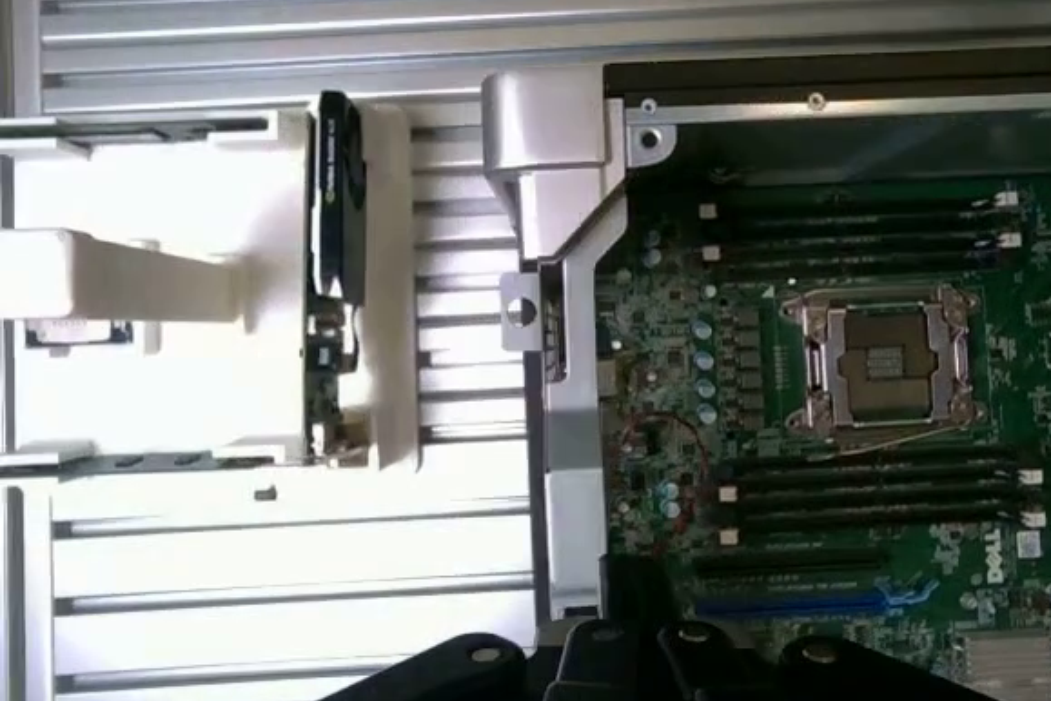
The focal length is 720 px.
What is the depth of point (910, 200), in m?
0.362
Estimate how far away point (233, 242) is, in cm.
37.1
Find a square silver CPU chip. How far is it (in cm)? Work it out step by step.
Location: (884, 349)
Edge pixels: (807, 366), (968, 359)
Span in the image = sqrt((968 - 807)^2 + (366 - 359)^2) = 161 px
Real span ≈ 8.2 cm
Depth = focal length * real span / span in the image = 720 * 8.2 / 161 = 36.7 cm
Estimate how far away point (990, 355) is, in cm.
36.1
